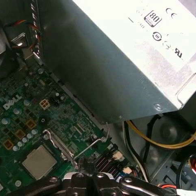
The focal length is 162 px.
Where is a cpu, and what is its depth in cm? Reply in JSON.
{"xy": [38, 162], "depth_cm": 20.3}
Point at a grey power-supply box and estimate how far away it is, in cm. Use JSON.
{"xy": [122, 61], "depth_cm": 10.5}
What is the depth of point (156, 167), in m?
0.241
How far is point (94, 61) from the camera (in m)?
0.133
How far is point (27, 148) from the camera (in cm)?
20.9
